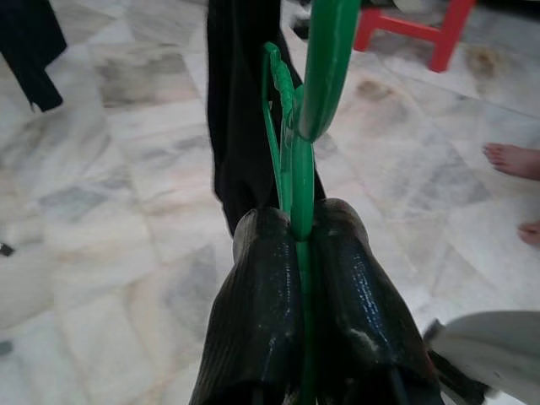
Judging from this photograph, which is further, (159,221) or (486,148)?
(486,148)

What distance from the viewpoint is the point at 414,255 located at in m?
0.909

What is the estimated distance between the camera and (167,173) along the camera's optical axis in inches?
38.02

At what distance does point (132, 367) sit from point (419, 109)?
1.114 metres

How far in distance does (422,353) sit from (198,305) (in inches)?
32.14

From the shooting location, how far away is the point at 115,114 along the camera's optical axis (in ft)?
3.524

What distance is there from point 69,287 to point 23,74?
56.0 centimetres

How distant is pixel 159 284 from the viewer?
835mm

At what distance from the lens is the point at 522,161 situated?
1038mm

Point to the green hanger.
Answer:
(325, 68)

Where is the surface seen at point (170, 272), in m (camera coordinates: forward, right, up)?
(0.847, -0.259, -0.181)

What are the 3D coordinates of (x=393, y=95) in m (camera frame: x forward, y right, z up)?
(1.176, 0.400, 0.354)

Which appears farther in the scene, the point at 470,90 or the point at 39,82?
the point at 470,90

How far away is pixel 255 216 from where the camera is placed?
7.9 centimetres

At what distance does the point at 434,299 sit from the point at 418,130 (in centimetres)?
53.8

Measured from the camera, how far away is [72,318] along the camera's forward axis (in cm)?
80.7

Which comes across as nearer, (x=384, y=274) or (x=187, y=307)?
(x=384, y=274)

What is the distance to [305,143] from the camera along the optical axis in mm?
72
